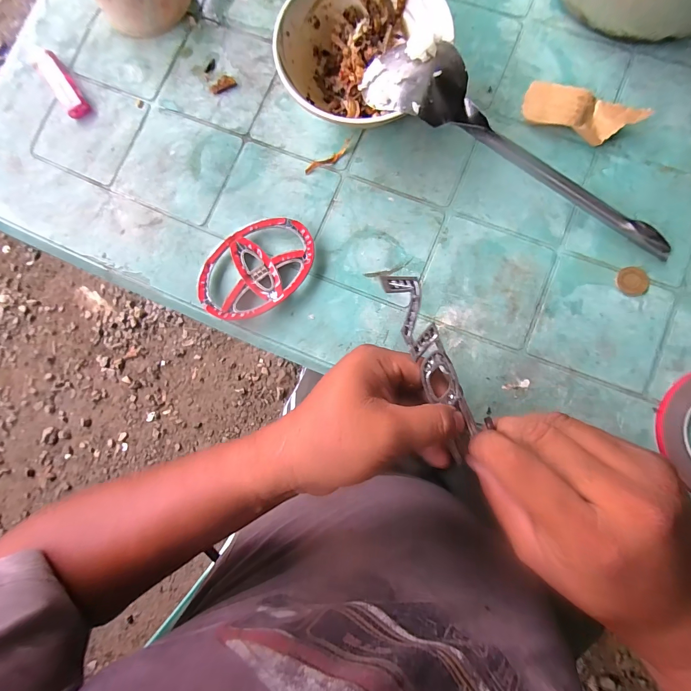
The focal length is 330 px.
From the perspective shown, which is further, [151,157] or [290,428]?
[151,157]

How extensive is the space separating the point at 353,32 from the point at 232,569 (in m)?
0.506

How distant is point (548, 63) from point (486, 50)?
0.201 feet

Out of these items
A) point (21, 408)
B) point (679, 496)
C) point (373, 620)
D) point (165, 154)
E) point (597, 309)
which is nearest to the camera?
point (679, 496)

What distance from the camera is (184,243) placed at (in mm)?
324

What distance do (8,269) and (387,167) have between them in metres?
1.447

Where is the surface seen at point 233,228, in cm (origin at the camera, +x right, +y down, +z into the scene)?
(-11.0, -11.5, 32.5)

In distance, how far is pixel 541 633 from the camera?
0.251 metres

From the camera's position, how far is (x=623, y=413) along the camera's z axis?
28.2cm

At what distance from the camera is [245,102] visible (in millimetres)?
339

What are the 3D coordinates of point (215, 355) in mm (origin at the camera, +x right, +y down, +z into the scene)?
(-404, 32, 1025)

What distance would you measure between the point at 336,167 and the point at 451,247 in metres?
0.137

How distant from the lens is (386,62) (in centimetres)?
27.9

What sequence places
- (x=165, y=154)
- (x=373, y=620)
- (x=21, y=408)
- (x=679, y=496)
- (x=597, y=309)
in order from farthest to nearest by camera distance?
(x=21, y=408) > (x=165, y=154) > (x=597, y=309) > (x=373, y=620) > (x=679, y=496)

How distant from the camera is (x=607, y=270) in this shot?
0.973 feet

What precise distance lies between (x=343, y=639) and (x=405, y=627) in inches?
1.93

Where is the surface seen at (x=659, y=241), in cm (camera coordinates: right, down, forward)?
(27.6, -9.1, 28.9)

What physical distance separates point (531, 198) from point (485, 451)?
247mm

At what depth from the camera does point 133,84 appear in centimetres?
34.6

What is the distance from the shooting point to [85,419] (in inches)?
40.01

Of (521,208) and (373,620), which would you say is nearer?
(373,620)

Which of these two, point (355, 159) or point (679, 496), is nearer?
point (679, 496)

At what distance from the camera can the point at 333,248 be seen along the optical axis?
0.315 m
